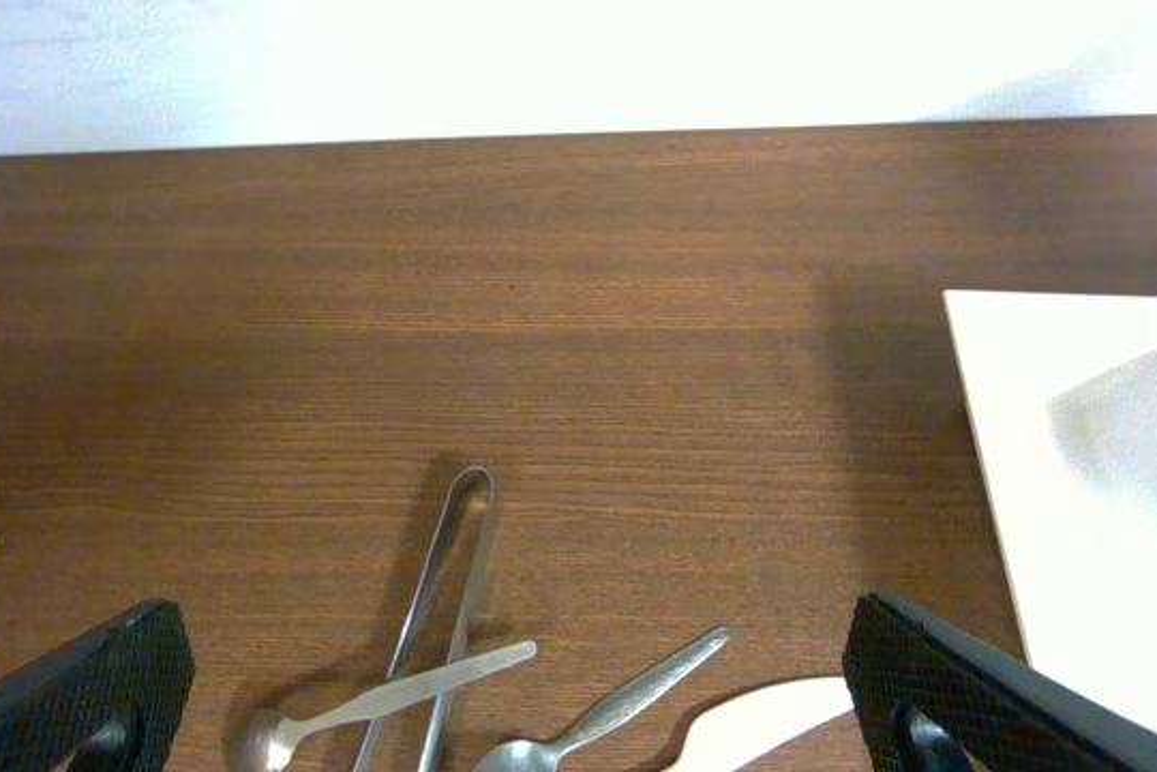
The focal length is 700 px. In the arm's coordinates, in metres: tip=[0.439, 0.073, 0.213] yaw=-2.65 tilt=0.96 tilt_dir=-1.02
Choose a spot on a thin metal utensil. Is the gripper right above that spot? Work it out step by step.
Thin metal utensil: at (474, 474)
Going straight down, the gripper lands at: (560, 723)
Error right in the image ≈ -0.041 m
Error up in the image ≈ 0.110 m
Image right, in the arm's axes = (cos(yaw), sin(yaw)) = (cos(-2.65), sin(-2.65)) = (-0.882, -0.472)
Image up, in the arm's axes = (-sin(yaw), cos(yaw)) = (0.472, -0.882)
Move = error right * image right + error up * image up = -0.041 * (-0.882, -0.472) + 0.110 * (0.472, -0.882) = (0.088, -0.078) m
Goal = tip + move = (0.439, 0.073) + (0.088, -0.078) = (0.527, -0.005) m
Length of the move = sqrt(0.088^2 + (-0.078)^2) = 0.118 m
Lined up (within 0.02 m)? 0.118 >= 0.02, so no
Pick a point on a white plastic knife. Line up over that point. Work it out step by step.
White plastic knife: at (780, 710)
Going straight down, the gripper lands at: (560, 723)
Error right in the image ≈ 0.090 m
Error up in the image ≈ 0.005 m
Image right, in the arm's axes = (cos(yaw), sin(yaw)) = (cos(-2.65), sin(-2.65)) = (-0.882, -0.472)
Image up, in the arm's axes = (-sin(yaw), cos(yaw)) = (0.472, -0.882)
Move = error right * image right + error up * image up = 0.090 * (-0.882, -0.472) + 0.005 * (0.472, -0.882) = (-0.077, -0.047) m
Goal = tip + move = (0.439, 0.073) + (-0.077, -0.047) = (0.362, 0.026) m
Length of the move = sqrt((-0.077)^2 + (-0.047)^2) = 0.090 m
Lined up before the move (within 0.02 m)? 0.090 >= 0.02, so no
